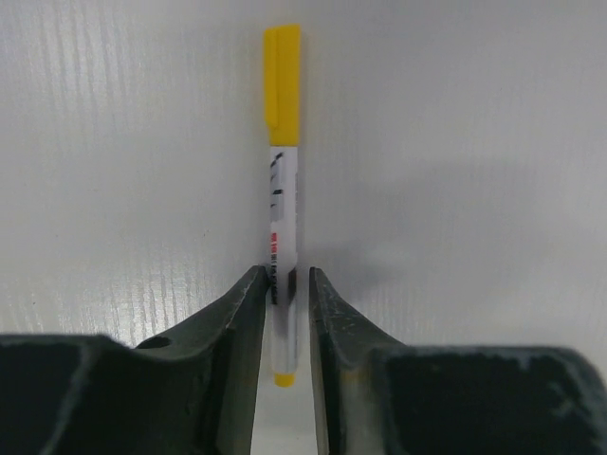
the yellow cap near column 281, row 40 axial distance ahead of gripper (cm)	5.0
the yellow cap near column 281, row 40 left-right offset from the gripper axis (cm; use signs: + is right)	-0.9
